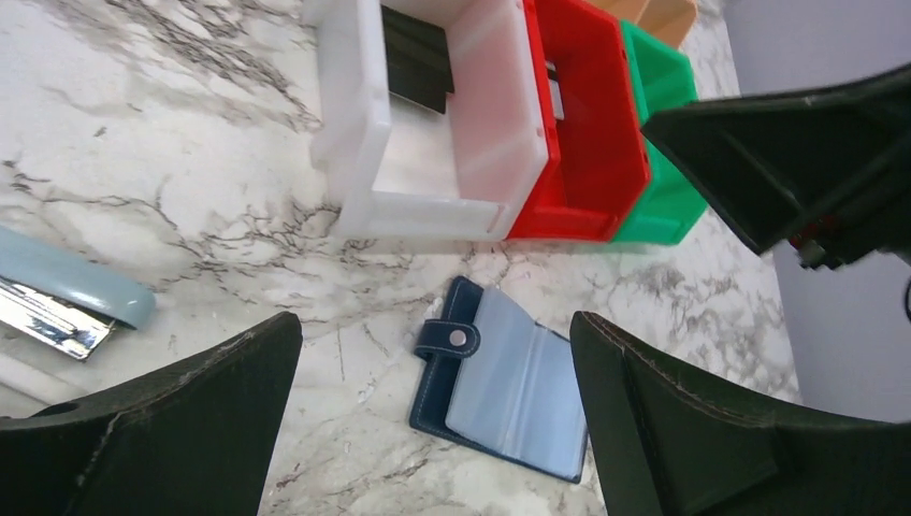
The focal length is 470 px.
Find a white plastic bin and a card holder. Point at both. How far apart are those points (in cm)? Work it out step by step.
White plastic bin: at (434, 172), depth ≈ 32.7 cm
Card holder: at (497, 400), depth ≈ 30.5 cm
Difference across the image ≈ 15.9 cm
Depth difference = 32.7 - 30.5 = 2.2 cm
Total distance = √(difference across the image² + depth difference²) = √(15.9² + 2.2²) = 16.1 cm
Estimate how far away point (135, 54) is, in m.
0.228
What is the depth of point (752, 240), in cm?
19.4
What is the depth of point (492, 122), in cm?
30.8
